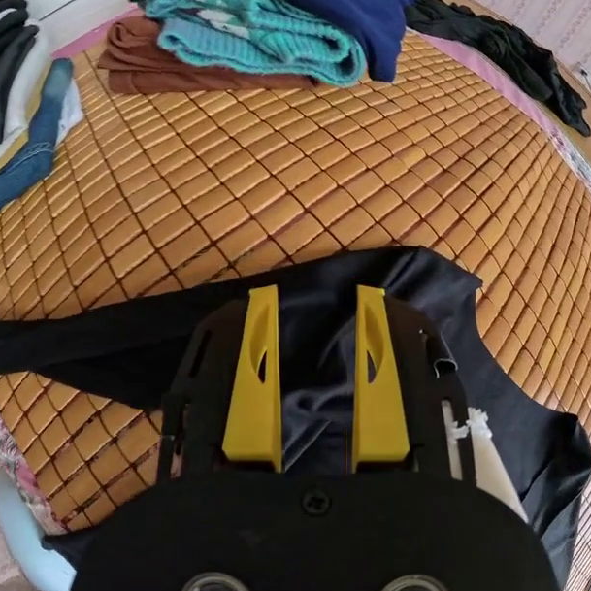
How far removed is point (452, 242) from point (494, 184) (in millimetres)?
124

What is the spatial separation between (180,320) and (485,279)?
277 millimetres

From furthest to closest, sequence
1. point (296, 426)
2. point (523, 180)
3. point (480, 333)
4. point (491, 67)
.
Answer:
point (491, 67) > point (523, 180) > point (480, 333) > point (296, 426)

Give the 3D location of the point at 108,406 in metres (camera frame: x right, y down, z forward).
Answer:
(-0.150, 0.088, 0.180)

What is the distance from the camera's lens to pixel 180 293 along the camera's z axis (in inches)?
7.91

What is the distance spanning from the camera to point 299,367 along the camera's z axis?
188 mm

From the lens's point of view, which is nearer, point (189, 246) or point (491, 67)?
point (189, 246)

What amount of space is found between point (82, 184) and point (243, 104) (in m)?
0.204

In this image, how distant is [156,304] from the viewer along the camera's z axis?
197 millimetres

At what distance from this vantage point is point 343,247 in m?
0.228

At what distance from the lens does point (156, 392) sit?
184mm

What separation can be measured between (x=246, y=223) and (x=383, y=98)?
0.258m

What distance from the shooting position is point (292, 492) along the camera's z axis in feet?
0.154

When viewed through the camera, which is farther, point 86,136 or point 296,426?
point 86,136

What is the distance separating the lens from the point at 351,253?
0.700ft

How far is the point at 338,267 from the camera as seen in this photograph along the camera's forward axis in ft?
0.681

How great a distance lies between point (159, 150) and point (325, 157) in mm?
178

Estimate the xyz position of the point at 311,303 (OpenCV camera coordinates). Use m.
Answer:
(0.011, 0.006, 0.198)

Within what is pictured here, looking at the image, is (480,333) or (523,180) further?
(523,180)

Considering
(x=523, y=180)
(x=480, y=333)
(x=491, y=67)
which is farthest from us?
(x=491, y=67)

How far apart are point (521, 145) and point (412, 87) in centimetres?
19.6

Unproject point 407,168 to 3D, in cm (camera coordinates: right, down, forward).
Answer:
(11.8, -13.6, 25.8)

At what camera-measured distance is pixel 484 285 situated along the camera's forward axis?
228 mm
